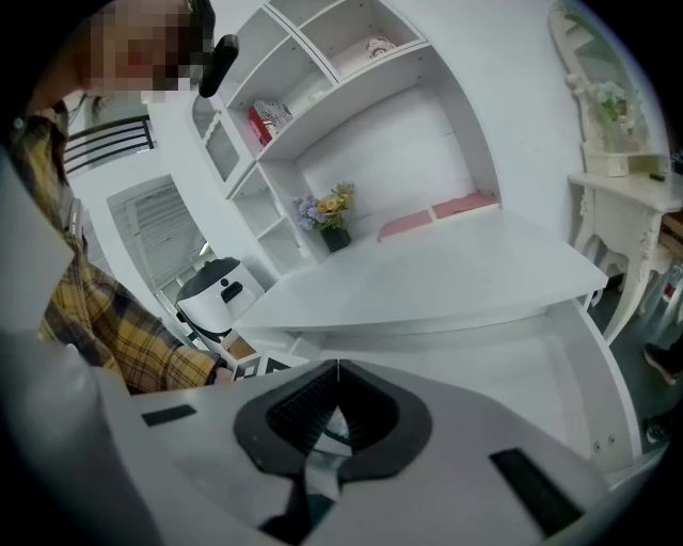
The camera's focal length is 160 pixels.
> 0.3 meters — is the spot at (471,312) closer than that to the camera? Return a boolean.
true
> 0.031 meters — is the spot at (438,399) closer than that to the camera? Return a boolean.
false
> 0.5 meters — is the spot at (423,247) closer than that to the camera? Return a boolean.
true
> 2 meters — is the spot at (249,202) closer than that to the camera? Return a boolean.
true
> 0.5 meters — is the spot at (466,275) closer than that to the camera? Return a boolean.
true
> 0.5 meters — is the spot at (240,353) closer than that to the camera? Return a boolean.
false
